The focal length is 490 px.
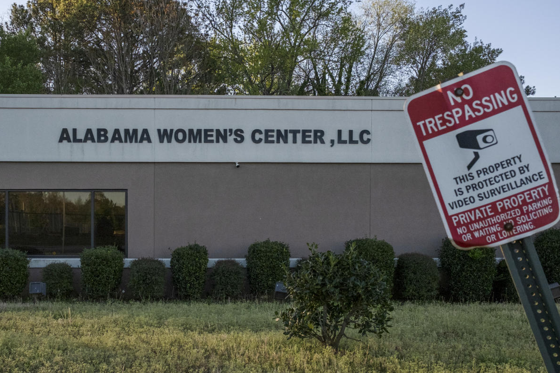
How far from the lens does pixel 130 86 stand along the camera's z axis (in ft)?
86.7

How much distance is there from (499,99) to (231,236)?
9.46 metres

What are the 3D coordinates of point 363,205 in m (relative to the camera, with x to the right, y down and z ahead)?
(1.85, 0.43, 10.95)

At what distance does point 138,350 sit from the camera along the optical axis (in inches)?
229

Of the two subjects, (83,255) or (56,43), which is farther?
(56,43)

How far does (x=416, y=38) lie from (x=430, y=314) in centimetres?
2560

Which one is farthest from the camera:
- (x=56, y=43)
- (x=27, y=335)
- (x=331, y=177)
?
(x=56, y=43)

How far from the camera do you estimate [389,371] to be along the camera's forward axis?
5.08 metres

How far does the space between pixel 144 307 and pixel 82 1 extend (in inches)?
962

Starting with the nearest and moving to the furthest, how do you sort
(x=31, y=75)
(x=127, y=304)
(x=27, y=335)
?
(x=27, y=335) → (x=127, y=304) → (x=31, y=75)

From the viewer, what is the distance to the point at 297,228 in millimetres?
10881

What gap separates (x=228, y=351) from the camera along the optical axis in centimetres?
579

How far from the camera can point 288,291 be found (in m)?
6.03

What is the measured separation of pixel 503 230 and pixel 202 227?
9.52 meters

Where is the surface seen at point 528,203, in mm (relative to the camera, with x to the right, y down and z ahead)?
(809, 55, 1605)

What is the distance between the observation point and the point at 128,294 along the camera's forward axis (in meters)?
10.4

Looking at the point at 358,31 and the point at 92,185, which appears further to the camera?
the point at 358,31

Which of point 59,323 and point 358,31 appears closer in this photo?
point 59,323

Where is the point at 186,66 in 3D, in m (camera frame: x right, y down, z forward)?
(-5.02, -6.43, 26.39)

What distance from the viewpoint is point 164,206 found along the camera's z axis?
35.3 feet

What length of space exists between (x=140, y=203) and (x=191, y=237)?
1322mm

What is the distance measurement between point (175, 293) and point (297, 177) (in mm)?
3608

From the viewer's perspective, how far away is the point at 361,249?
9982 mm
